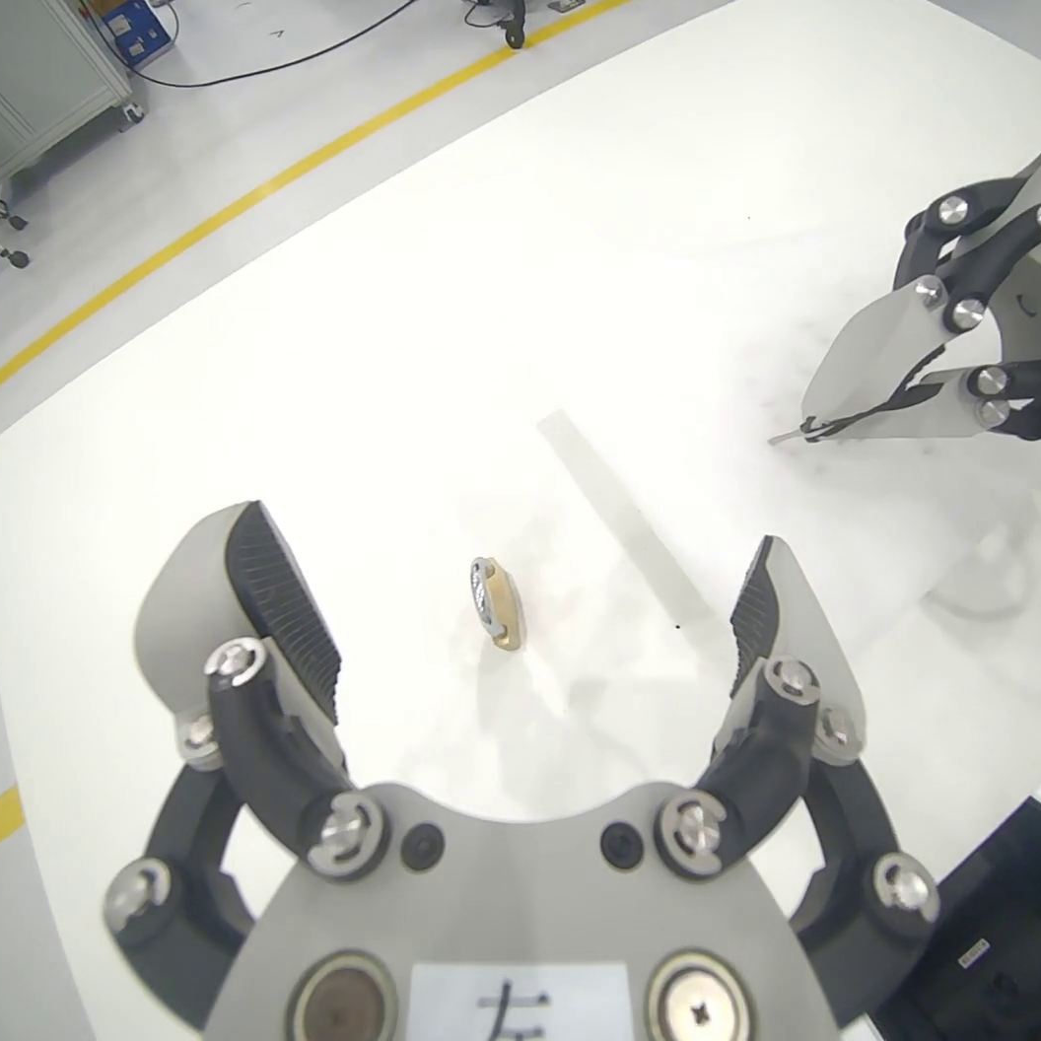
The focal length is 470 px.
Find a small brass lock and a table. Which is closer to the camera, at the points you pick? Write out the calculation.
Small brass lock: at (497, 616), depth ≈ 21.1 cm
Table: at (613, 246), depth ≈ 34.0 cm
Depths: 21.1 < 34.0
Answer: small brass lock
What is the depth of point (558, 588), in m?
0.27
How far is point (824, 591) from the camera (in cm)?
24.5
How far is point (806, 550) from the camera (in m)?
0.25
